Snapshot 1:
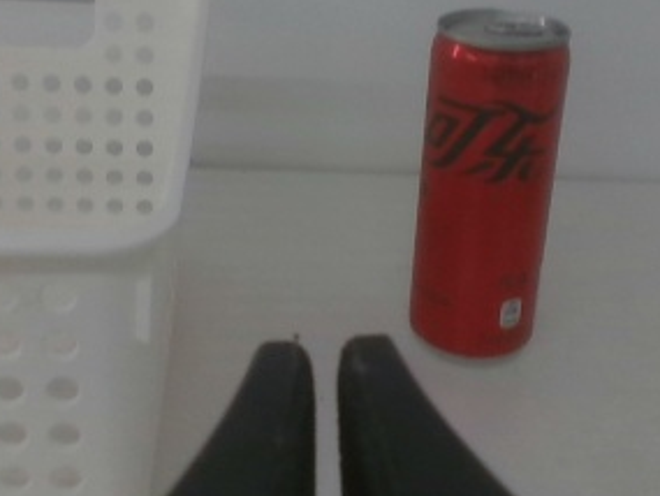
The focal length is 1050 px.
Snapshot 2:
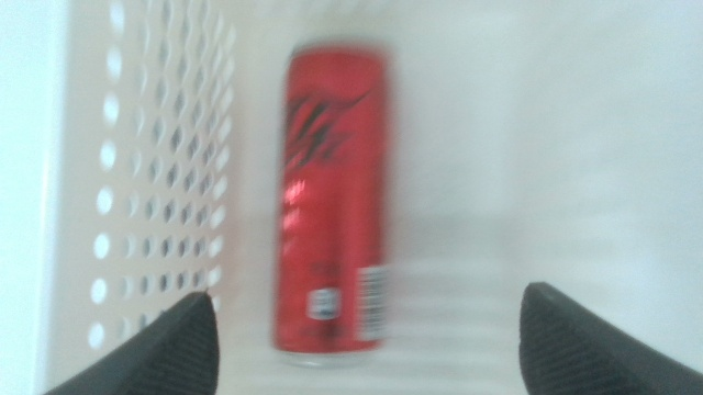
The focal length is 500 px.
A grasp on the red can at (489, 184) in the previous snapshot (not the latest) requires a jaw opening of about 5.4 cm.
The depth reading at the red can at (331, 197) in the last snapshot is 20.8 cm.
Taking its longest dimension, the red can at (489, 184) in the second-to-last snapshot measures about 14.9 cm.
